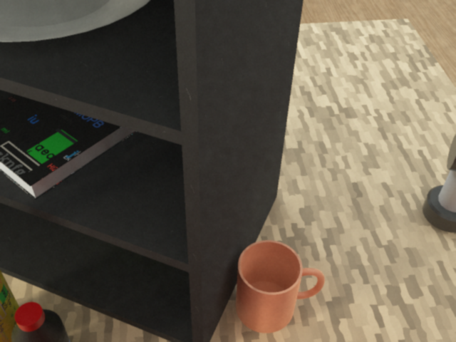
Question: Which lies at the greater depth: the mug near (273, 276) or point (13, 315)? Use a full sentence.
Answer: Out of the mug near (273, 276) and point (13, 315), the one further from the camera is the mug near (273, 276).

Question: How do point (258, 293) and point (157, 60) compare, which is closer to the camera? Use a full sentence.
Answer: Of point (157, 60) and point (258, 293), the one nearer the lens is point (157, 60).

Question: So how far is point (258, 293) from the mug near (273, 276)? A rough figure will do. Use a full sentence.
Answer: The straight-line distance between point (258, 293) and the mug near (273, 276) is 0.11 m.

